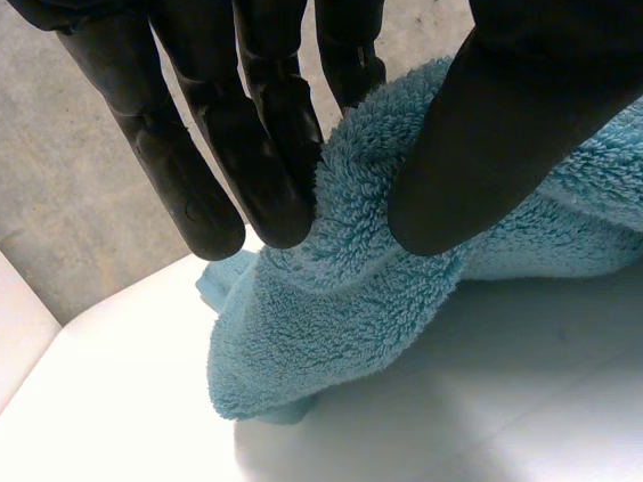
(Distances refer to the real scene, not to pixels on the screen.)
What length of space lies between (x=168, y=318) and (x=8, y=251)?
308mm

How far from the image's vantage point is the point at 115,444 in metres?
0.294

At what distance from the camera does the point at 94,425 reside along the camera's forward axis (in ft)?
1.084

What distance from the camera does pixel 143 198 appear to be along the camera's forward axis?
636 millimetres

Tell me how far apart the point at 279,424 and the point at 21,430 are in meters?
0.286

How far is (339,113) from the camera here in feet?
2.197

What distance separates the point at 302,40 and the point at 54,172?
0.381 m

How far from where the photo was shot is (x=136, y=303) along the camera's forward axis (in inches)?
22.25

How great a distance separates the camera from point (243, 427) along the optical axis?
249mm

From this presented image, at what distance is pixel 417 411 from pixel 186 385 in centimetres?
19.2

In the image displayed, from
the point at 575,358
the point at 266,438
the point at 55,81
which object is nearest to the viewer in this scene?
the point at 575,358

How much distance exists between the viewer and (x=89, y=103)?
59.1 cm

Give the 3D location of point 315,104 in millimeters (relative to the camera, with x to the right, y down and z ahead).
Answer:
(-9, -199, 659)

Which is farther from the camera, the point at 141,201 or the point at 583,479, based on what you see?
the point at 141,201

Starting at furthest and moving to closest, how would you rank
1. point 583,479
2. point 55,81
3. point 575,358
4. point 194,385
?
point 55,81 → point 194,385 → point 575,358 → point 583,479

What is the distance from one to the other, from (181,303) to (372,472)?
354 mm

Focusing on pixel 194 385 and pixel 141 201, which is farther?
pixel 141 201

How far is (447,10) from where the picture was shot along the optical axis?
0.668 m

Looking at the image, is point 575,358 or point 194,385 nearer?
point 575,358

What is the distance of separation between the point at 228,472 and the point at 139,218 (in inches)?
19.40

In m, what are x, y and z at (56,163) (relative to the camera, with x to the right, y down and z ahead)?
(-0.350, -0.102, 0.600)

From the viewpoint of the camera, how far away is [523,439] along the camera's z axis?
15.9 cm

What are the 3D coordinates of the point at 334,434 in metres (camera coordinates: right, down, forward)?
(0.006, 0.092, 0.208)
